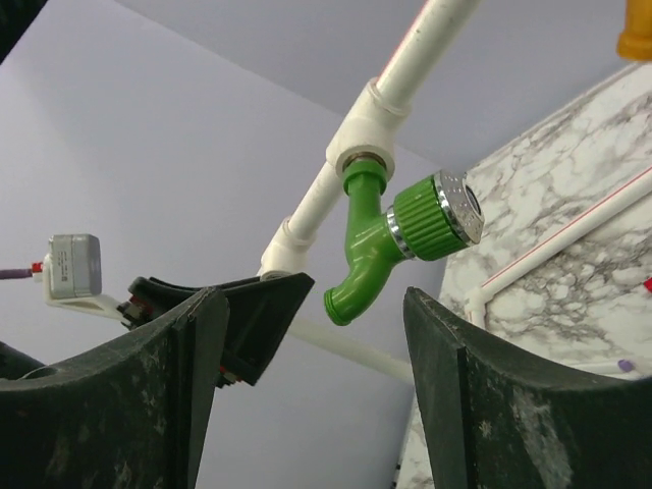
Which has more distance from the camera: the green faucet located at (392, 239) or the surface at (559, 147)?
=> surface at (559, 147)
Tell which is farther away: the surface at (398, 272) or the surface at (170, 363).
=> surface at (398, 272)
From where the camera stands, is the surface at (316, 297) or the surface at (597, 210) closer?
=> surface at (597, 210)
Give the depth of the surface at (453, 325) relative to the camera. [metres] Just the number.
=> 0.104
